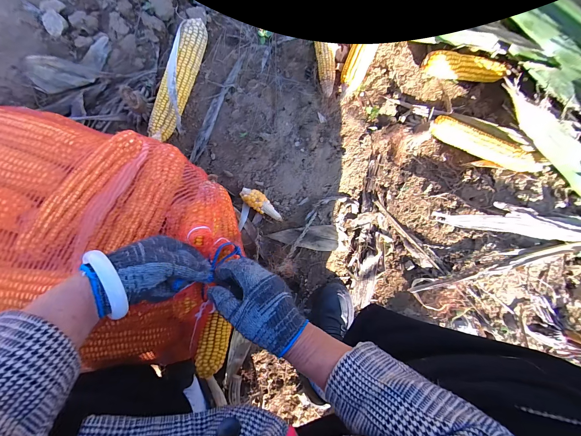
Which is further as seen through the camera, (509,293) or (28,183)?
(509,293)

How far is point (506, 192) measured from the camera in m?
0.559

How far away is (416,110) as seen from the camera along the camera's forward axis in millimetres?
577

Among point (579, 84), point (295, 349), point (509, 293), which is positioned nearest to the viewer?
point (295, 349)

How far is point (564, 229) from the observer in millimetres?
527

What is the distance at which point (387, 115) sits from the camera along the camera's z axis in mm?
572

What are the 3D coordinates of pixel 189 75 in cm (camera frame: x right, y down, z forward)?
(-19.4, -27.4, 48.1)

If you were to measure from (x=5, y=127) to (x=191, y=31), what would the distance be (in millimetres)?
331

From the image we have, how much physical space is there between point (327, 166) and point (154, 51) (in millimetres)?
428

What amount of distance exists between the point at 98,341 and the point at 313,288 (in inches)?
15.59

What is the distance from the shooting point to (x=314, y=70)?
0.551 m

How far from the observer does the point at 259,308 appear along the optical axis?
0.983 ft

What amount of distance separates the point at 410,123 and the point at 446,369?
493 mm

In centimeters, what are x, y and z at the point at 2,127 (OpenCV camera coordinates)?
(-38.4, -12.2, 33.3)

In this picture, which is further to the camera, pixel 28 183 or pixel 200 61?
pixel 200 61

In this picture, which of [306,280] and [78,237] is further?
[306,280]

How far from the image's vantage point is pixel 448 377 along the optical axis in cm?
30.1

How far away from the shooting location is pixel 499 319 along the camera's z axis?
1.978ft

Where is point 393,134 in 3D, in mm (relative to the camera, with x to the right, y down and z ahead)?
(234, -191, 570)

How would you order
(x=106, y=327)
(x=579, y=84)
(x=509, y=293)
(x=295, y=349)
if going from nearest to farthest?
(x=295, y=349), (x=106, y=327), (x=579, y=84), (x=509, y=293)

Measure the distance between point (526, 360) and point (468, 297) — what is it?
35.7 cm

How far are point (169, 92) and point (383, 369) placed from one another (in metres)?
0.544

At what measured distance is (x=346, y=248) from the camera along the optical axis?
22.79 inches
